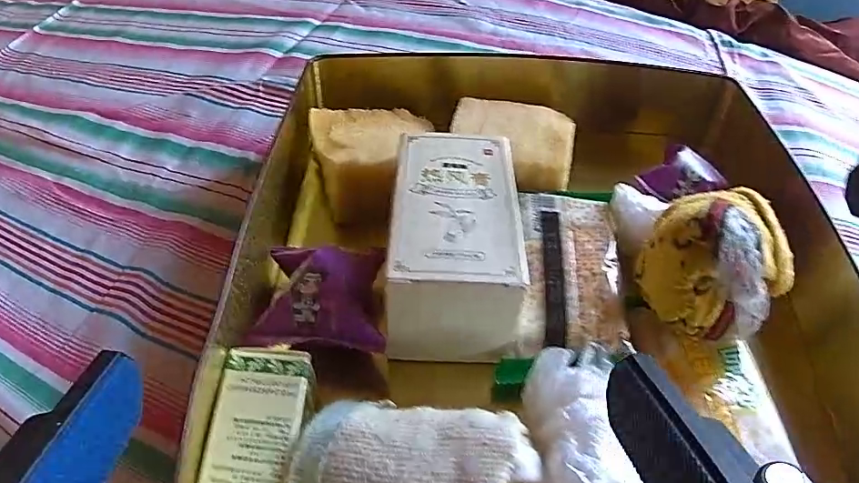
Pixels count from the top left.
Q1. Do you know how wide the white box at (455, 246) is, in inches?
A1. 2.1 inches.

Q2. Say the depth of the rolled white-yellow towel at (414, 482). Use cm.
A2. 14.8 centimetres.

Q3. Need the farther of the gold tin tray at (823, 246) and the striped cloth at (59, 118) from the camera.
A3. The striped cloth.

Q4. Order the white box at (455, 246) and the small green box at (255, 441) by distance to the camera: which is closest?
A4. The small green box.

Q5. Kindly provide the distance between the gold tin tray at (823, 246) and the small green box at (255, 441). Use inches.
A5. 10.7 inches.

